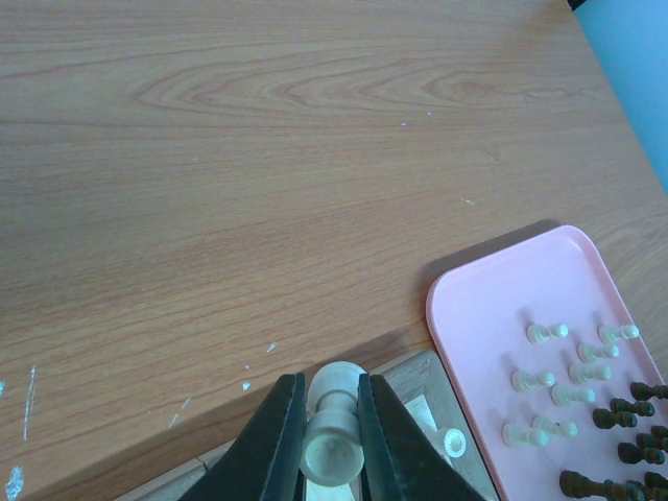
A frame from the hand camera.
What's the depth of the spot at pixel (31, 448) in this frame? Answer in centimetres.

Depth: 16.9 cm.

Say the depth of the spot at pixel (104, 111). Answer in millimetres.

The spot at pixel (104, 111) sits about 228 mm away.

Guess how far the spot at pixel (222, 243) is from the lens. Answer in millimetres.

About 235 mm.

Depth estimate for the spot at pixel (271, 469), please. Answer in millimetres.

It's 55 mm away.

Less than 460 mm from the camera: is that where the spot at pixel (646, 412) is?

Yes

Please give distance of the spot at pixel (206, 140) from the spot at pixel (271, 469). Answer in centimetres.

Best guess: 22.9 cm.

